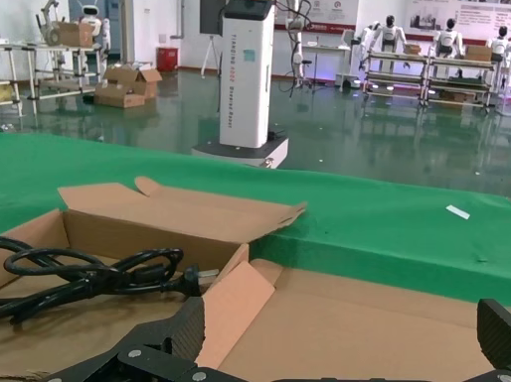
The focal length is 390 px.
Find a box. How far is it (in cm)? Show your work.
Location: (475, 54)
Opposite edges: (467, 52), (491, 54)
Span in pixels = sqrt((491 - 467)^2 + (54 - 52)^2) = 24 px
Real span: about 33.9 cm
Distance from the camera = focal length * real span / span in pixels = 390 * 33.9 / 24 = 550.9 cm
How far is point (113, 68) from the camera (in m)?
4.88
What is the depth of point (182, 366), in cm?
10.4
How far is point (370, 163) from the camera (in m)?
3.38
